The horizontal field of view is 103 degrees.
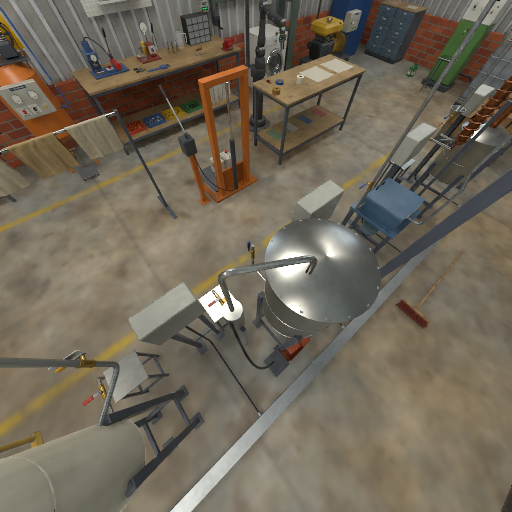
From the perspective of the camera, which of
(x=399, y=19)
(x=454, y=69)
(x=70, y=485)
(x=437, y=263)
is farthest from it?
(x=399, y=19)

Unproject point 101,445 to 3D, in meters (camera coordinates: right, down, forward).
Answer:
(-0.556, 0.682, 0.731)

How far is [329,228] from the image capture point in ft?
2.866

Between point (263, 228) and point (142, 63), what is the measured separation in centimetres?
303.6

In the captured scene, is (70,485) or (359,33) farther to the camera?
(359,33)

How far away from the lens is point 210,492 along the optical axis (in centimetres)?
151.6

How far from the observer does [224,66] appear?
13.207ft

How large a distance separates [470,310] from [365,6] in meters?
6.716

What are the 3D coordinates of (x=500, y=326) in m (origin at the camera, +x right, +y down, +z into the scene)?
(2.551, 0.736, 2.120)

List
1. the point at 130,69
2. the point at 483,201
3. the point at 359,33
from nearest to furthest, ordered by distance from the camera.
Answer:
the point at 483,201
the point at 130,69
the point at 359,33

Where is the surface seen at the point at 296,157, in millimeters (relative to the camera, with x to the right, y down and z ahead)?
(672, -1635, 3372)

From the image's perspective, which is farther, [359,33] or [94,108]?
[359,33]

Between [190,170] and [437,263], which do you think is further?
[190,170]

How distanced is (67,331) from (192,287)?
4.160 feet

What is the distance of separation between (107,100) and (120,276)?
119.00 inches

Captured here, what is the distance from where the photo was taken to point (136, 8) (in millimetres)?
2843

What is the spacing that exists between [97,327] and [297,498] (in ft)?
7.424

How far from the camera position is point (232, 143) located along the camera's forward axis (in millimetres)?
2345

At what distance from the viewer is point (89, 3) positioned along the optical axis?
2573 millimetres

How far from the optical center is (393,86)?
460.9 cm

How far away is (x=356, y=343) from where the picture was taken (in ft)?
6.632

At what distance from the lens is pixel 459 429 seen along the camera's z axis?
5.619 ft

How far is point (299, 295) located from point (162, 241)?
2272 mm
